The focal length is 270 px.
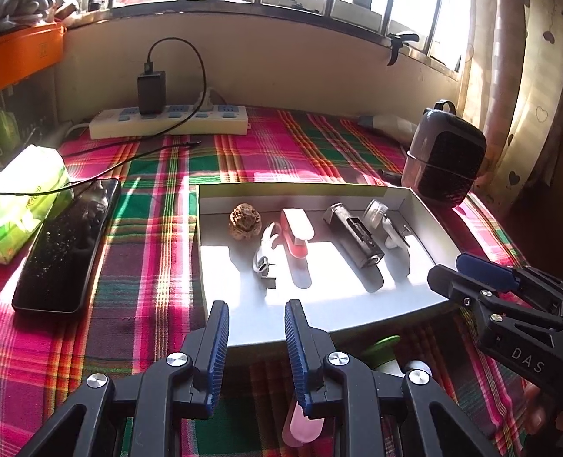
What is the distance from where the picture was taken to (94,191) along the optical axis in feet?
0.739

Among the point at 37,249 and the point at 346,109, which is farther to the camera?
the point at 346,109

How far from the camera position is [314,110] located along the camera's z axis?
54.3cm

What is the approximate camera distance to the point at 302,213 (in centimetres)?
23.8

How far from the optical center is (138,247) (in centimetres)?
20.4

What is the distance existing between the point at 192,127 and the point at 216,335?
0.352 meters

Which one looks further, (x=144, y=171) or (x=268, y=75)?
(x=268, y=75)

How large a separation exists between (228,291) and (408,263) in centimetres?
18.0

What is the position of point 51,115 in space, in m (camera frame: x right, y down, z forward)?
(-0.422, -0.221, 0.328)

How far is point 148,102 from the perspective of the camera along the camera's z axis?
0.342 metres

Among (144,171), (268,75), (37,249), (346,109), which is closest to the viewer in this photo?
(37,249)

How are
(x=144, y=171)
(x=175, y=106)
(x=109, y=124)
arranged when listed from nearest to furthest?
(x=144, y=171) < (x=109, y=124) < (x=175, y=106)

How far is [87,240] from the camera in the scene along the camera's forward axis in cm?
18.2

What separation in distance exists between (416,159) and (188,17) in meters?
0.445

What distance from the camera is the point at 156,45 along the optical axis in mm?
367

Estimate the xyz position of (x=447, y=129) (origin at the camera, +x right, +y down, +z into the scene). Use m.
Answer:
(0.210, -0.124, 0.273)

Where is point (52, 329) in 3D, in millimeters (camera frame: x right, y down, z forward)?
(-165, 73, 131)

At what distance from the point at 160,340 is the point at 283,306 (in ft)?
0.297

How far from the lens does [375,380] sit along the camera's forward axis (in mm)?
72

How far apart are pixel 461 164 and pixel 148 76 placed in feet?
1.505

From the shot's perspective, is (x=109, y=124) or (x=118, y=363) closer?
(x=118, y=363)

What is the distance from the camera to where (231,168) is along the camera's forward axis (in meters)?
0.315

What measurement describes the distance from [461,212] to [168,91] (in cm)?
56.5
